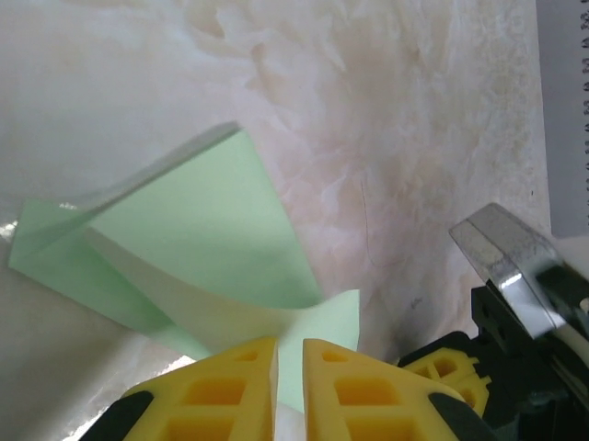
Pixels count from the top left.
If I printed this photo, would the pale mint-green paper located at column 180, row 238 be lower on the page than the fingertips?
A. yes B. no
B
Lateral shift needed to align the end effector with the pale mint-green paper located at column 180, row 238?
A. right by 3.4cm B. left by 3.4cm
B
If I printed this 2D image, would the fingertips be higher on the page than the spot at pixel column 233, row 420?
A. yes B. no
A
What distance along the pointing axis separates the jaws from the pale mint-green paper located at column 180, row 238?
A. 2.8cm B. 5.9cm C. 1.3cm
A
